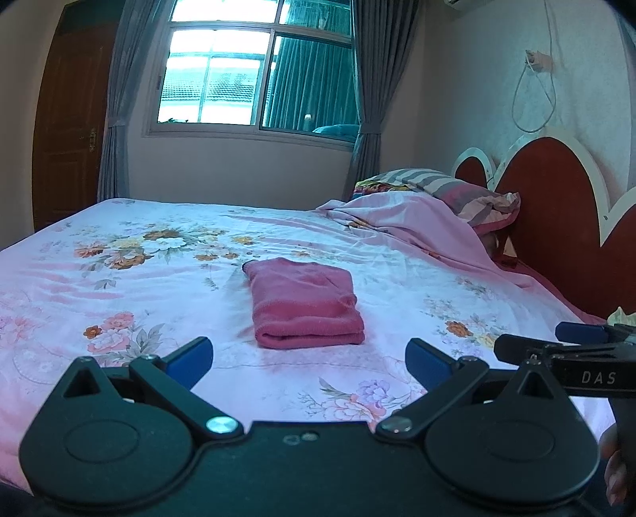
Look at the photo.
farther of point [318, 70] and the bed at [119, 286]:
Point [318, 70].
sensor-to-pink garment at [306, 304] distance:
47cm.
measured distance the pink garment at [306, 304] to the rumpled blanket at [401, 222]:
68cm.
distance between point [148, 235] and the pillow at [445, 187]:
112cm.
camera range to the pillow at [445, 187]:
110cm.
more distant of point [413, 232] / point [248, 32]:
Point [248, 32].
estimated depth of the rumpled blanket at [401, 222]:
102cm.
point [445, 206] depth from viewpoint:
101cm.
